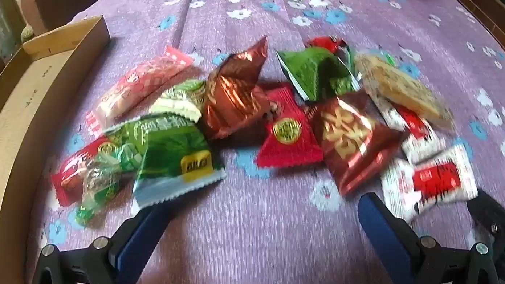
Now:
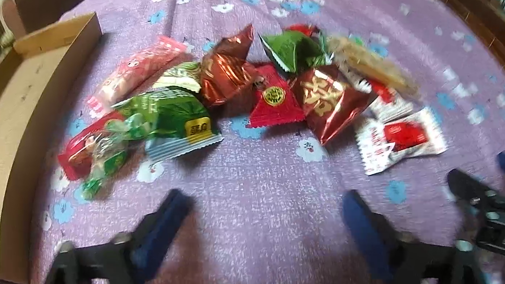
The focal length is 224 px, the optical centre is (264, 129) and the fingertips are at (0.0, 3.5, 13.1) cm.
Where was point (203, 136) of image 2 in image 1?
[202, 173]
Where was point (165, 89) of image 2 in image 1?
[160, 116]
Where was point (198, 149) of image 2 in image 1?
[195, 190]
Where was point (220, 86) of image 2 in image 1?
[224, 114]
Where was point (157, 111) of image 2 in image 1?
[147, 146]
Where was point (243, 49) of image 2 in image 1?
[254, 70]
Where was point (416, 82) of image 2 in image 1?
[450, 110]
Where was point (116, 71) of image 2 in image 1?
[115, 85]
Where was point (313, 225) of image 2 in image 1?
out of view
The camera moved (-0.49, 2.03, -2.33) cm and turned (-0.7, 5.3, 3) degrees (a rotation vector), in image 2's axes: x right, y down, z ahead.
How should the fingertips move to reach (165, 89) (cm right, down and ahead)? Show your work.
In image 1: (160, 116)
Lens distortion: small
With the camera's turn undone = (160, 116) rotated by (0.7, -5.3, -3) degrees = (133, 119)
Disparity in x = 133 - 165 = -32 px
Pixels from centre = 133 - 264 = -131 px
Depth = (focal length * move right - pixels from centre * move ahead) / disparity = (224 * (-0.49) - (-131) * (-2.33)) / (-32) = (-109.76 - 305.23) / (-32) = -414.99 / (-32) = 13.0 cm
Right of the camera ~ -6.2 cm
Down from the camera ~ -2.5 cm
From the fingertips = (right, down, depth) - fingertips = (-6.2, -2.5, 13.0) - (0.0, 3.5, 13.1) = (-6.2, -6.0, -0.1) cm
Between the fingers? no
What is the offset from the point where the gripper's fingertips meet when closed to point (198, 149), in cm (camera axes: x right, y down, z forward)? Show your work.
In image 1: (195, 190)
Lens distortion: small
With the camera's turn undone = (195, 190) rotated by (0.7, -5.3, -3) degrees = (175, 193)
Disparity in y = 193 - 149 = 44 px
Pixels from centre = 193 - 129 = 64 px
Depth = (focal length * move down - pixels from centre * move ahead) / disparity = (224 * 2.03 - 64 * (-2.33)) / 44 = (454.72 - (-149.12)) / 44 = 603.84 / 44 = 13.7 cm
Right of the camera = (x - centre x) * depth / focal length = (198 - 264) * 13.7 / 224 = -4.0 cm
Down from the camera = (y - centre y) * depth / focal length = (149 - 129) * 13.7 / 224 = 1.2 cm
From the fingertips = (right, down, depth) - fingertips = (-4.0, 1.2, 13.7) - (0.0, 3.5, 13.1) = (-4.0, -2.3, 0.6) cm
Between the fingers? no
